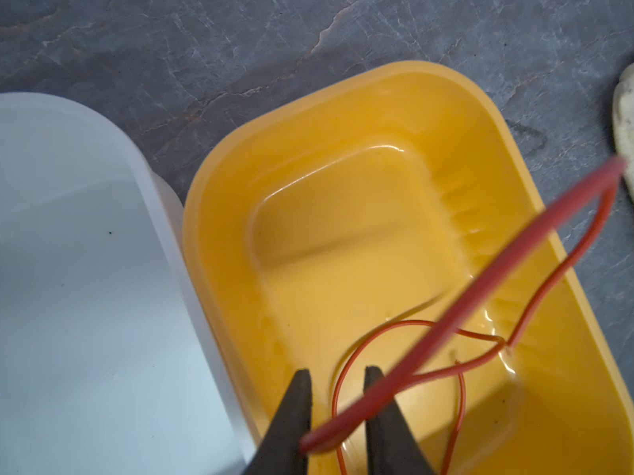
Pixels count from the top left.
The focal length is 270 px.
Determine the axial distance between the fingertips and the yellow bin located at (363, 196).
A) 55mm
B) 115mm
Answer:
B
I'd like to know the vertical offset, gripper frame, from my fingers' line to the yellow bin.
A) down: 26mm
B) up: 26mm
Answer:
B
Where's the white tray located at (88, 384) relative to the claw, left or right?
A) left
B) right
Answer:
A
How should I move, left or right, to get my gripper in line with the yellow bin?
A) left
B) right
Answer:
B
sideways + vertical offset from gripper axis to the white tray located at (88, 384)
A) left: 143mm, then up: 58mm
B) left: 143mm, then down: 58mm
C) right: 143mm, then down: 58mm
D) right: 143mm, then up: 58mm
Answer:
B
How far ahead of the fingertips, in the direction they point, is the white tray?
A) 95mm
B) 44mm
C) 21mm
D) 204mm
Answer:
B
